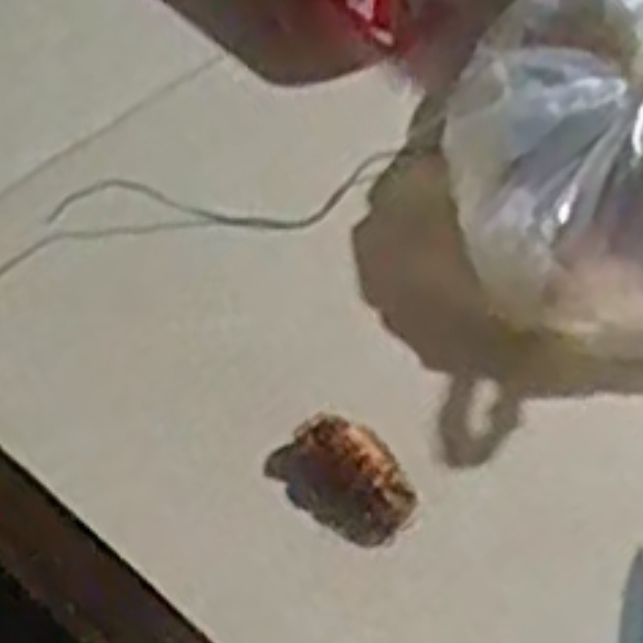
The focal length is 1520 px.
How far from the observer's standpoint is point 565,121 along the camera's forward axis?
25.98 inches

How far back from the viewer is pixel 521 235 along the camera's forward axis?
64.1 centimetres

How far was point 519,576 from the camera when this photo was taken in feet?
1.921

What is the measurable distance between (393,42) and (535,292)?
18.9cm

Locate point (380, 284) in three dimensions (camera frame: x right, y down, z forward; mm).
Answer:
(26, -16, 687)

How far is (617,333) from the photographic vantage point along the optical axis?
648 mm

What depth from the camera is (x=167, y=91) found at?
0.763m

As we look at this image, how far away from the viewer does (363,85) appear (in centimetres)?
76.9

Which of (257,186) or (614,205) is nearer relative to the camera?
(614,205)

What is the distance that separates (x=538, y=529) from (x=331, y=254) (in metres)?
0.169

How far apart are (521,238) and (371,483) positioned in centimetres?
12.2

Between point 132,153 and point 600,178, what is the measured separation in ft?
0.734

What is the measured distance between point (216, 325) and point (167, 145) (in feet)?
0.366

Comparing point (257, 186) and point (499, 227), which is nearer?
point (499, 227)

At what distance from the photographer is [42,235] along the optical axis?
697mm

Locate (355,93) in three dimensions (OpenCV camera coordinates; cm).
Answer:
(1.6, -11.1, 76.3)

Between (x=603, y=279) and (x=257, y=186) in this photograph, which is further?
(x=257, y=186)

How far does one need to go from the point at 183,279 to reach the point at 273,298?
0.044 m

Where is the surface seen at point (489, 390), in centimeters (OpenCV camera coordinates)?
(7.0, 3.0, 64.5)

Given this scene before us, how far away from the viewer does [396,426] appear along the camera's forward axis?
2.058 ft

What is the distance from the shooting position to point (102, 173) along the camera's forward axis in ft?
2.367
